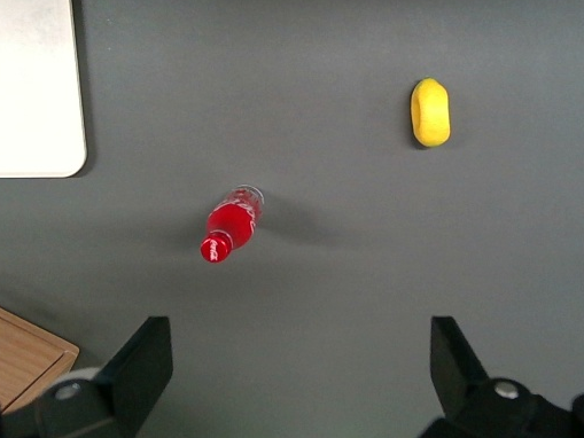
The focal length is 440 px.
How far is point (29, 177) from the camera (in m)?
0.600
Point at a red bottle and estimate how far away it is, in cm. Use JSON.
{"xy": [228, 225], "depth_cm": 46.2}
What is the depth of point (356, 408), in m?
0.669
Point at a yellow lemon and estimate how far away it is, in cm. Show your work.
Pixel: (429, 114)
Opposite edges: (427, 77), (432, 147)
Span in the image = sqrt((432 - 427)^2 + (147 - 77)^2) = 70 px
Physical span: about 8.9 cm
Depth = focal length * physical span / span in the image = 440 * 8.9 / 70 = 55.9 cm
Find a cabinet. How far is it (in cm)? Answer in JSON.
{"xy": [2, 359], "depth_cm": 56.0}
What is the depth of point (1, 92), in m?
0.580
